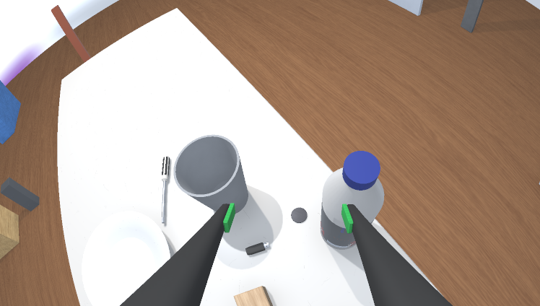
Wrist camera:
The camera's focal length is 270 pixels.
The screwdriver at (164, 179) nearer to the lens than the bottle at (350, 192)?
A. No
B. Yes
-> A. No
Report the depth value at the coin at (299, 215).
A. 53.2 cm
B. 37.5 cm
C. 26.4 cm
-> B. 37.5 cm
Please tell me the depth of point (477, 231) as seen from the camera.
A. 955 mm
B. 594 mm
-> A. 955 mm
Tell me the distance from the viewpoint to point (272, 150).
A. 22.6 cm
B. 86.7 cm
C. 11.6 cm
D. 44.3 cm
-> D. 44.3 cm
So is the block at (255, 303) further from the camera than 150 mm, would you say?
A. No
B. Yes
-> B. Yes
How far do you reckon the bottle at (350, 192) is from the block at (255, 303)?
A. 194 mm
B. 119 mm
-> A. 194 mm
